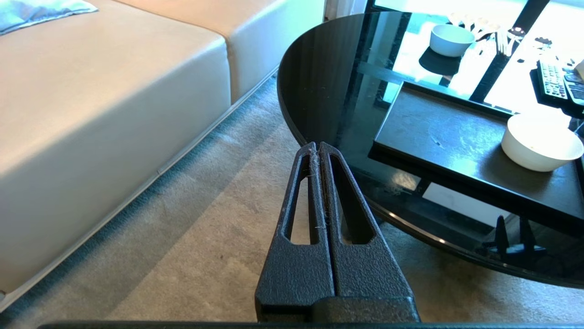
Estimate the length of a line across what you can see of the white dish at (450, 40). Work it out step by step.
Real span ≈ 10.7 cm
Edges: (430, 36), (469, 45)
Span in pixels = √((469 - 430)² + (45 - 36)²) = 40 px
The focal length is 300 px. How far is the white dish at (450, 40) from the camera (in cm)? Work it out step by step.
Distance = focal length × real span / span in pixels = 300 × 10.7 / 40 = 80.2 cm
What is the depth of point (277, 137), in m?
1.236
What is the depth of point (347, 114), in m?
0.619
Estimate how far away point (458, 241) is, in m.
0.428
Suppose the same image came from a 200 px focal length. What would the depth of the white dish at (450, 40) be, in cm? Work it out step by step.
Distance = focal length × real span / span in pixels = 200 × 10.7 / 40 = 53.5 cm
